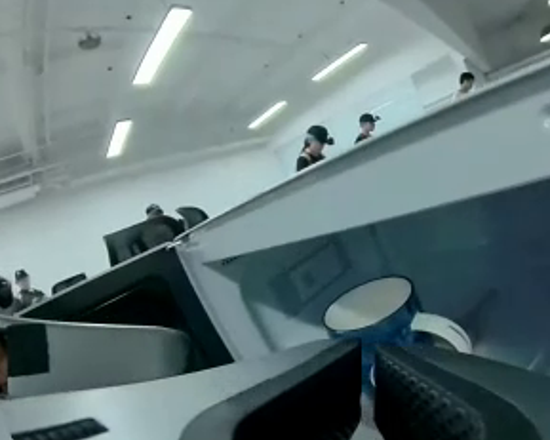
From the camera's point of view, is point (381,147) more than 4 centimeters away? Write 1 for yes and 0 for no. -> 1
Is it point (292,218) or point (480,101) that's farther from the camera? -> point (292,218)
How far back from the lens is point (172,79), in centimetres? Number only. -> 414.0
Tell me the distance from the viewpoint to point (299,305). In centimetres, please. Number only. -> 36.2
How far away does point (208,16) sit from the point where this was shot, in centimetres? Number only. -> 315.2
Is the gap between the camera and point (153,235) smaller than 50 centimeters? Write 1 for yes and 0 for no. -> 0
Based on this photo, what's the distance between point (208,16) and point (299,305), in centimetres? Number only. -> 389.0
